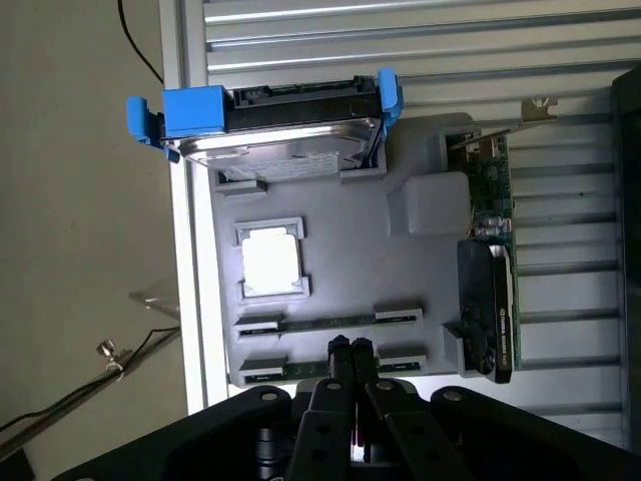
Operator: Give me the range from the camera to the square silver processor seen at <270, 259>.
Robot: 30.6 cm.
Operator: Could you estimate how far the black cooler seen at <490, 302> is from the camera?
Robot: 24.7 cm.
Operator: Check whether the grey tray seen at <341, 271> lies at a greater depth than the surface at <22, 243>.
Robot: No.
